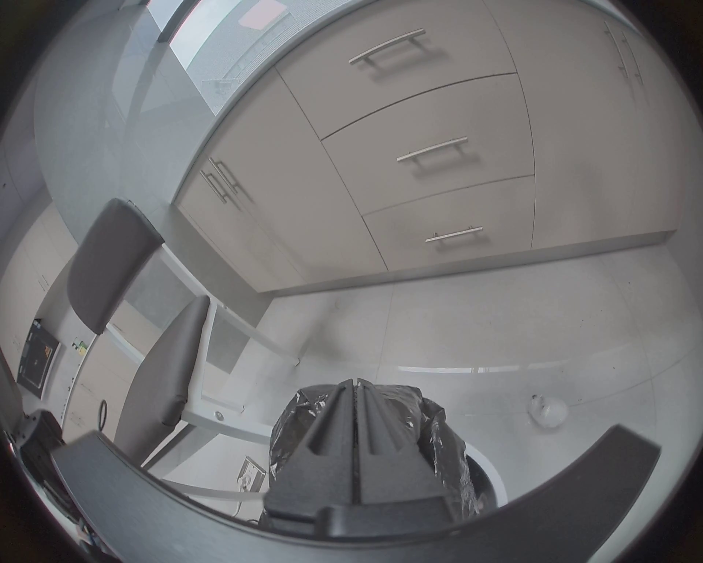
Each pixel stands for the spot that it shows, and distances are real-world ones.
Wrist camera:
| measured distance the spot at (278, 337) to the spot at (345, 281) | 42 cm. |
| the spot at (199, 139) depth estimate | 40 cm. |
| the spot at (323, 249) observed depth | 65 cm. |
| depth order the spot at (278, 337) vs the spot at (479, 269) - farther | The spot at (278, 337). |
